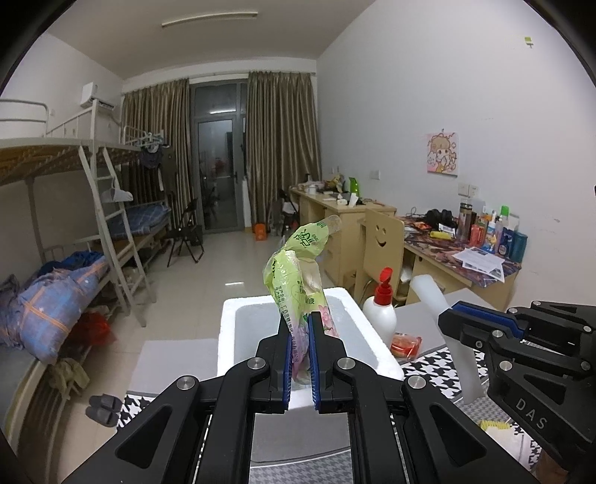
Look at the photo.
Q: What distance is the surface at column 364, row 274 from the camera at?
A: 5.1 ft.
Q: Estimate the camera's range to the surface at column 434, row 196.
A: About 4.7 ft from the camera.
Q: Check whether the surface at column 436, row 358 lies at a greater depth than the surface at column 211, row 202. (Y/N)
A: N
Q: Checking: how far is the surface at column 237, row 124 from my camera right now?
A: Its depth is about 10.4 ft.
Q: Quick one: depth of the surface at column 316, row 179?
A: Roughly 12.0 ft.
